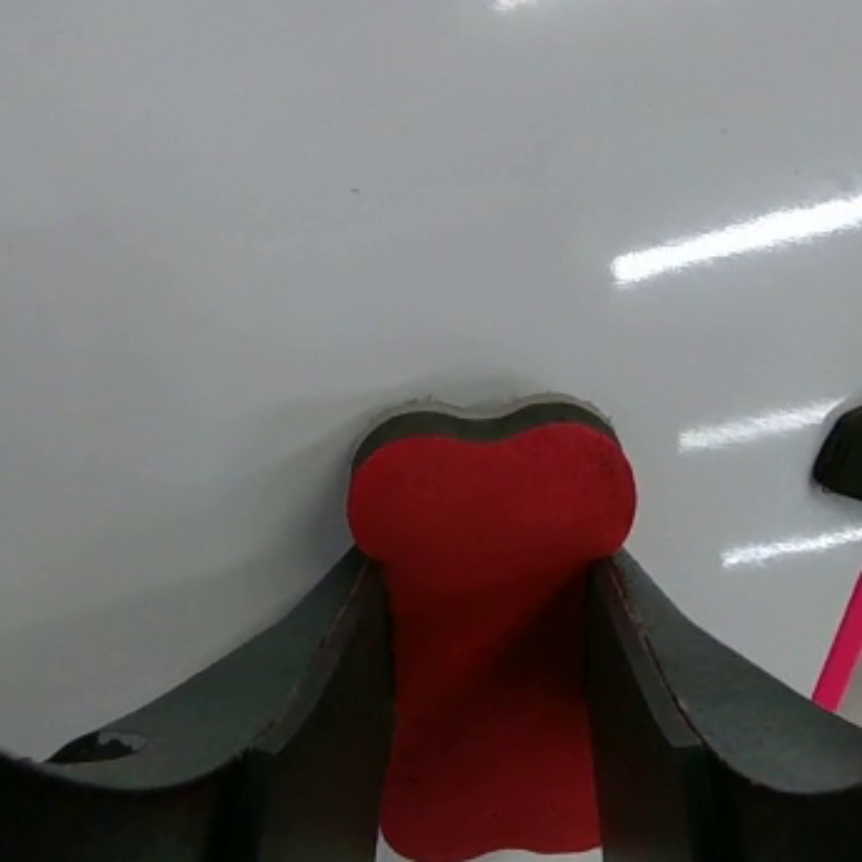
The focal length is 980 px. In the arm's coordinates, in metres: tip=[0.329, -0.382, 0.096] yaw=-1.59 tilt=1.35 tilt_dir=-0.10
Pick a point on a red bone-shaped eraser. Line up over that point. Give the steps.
Red bone-shaped eraser: pixel (489, 584)
Going straight down, the gripper lands at: (488, 561)
Gap right in the picture ~ -0.004 m
Gap up in the picture ~ -0.008 m
Picture right, in the arm's axes = (cos(yaw), sin(yaw)) = (cos(-1.59), sin(-1.59)) = (-0.019, -1.000)
Picture up, in the arm's axes = (-sin(yaw), cos(yaw)) = (1.000, -0.019)
Move = gap right * picture right + gap up * picture up = -0.004 * (-0.019, -1.000) + (-0.008) * (1.000, -0.019) = (-0.008, 0.004) m
New position = tip + move = (0.329, -0.382) + (-0.008, 0.004) = (0.321, -0.378) m
Length of the move = sqrt((-0.008)**2 + 0.004**2) = 0.009 m
Already lined up (within 0.02 m)? 0.009 < 0.02, so yes
